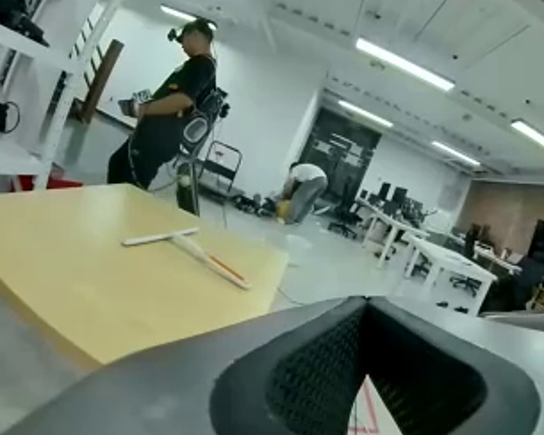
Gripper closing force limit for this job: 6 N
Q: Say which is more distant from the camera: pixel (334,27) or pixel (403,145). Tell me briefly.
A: Probably pixel (403,145).
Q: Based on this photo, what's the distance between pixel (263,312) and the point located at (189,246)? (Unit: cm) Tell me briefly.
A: The distance is about 24 cm.
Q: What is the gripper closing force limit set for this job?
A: The gripper closing force limit is 6 N.
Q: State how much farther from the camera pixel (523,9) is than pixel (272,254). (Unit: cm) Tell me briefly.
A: Pixel (523,9) sits 15 cm further back.
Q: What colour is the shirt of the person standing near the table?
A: The standing person's shirt is black.
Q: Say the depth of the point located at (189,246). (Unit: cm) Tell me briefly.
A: Maybe 66 cm.
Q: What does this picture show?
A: A robot or hand-held gripper's camera looks out over a yellow table with a T-shaped object on it, in a workspace with two people in the background.
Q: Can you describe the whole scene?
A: The view is tilted and shows a large indoor workspace with white walls, ceiling lights and rows of white desks. A yellow table with a white and orange T-shaped object is in the foreground, above the dark gripper. One person stands behind the table while another bends over near the back of the room.
